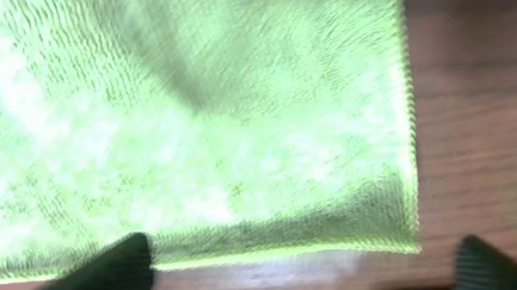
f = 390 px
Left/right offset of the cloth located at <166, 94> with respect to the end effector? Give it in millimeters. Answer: left: 43 millimeters
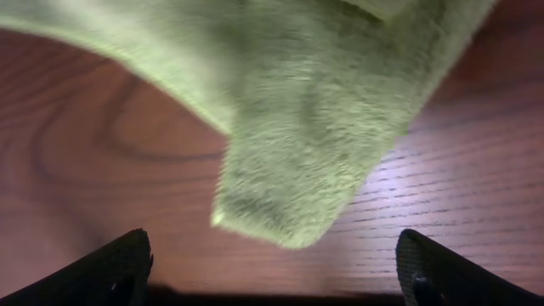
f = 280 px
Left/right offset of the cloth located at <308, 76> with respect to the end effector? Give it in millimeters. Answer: right: 17 millimeters
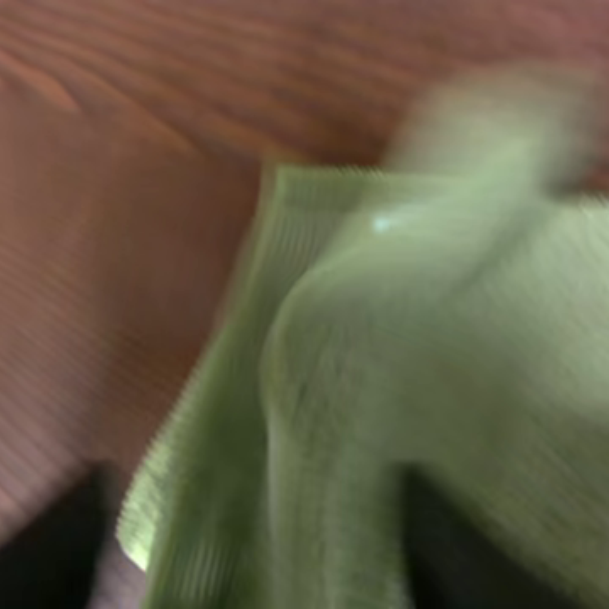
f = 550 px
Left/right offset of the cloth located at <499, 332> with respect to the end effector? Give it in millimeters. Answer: right: 77 millimeters
